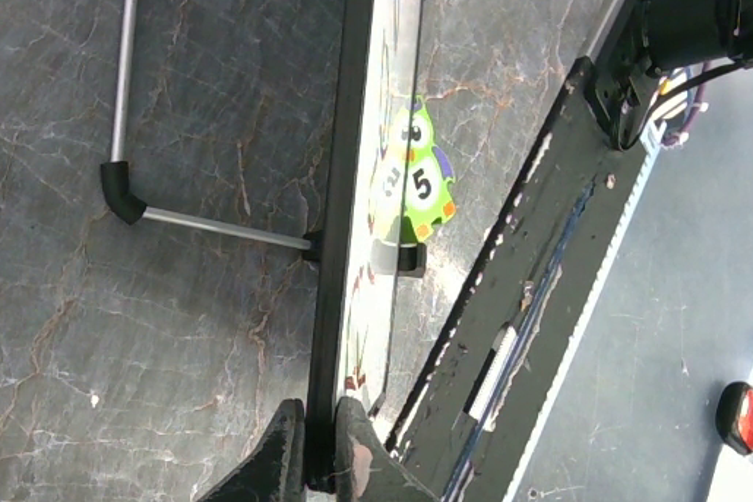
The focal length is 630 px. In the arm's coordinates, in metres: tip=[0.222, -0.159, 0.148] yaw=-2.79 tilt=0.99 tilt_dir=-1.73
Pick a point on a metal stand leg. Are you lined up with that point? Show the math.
Metal stand leg: pixel (130, 208)
Going straight down, the gripper lands at: (120, 362)
Gap right in the image: about 0.005 m
Gap up in the image: about 0.064 m
Image right, in the arm's axes = (cos(yaw), sin(yaw)) = (cos(-2.79), sin(-2.79)) = (-0.939, -0.344)
Image up, in the arm's axes = (-sin(yaw), cos(yaw)) = (0.344, -0.939)
Move = gap right * image right + gap up * image up = 0.005 * (-0.939, -0.344) + 0.064 * (0.344, -0.939) = (0.017, -0.062) m
New position = tip + move = (0.222, -0.159) + (0.017, -0.062) = (0.239, -0.221) m
Distance to move = sqrt(0.017^2 + (-0.062)^2) = 0.064 m
Lined up (within 0.02 m)? 0.064 >= 0.02, so no
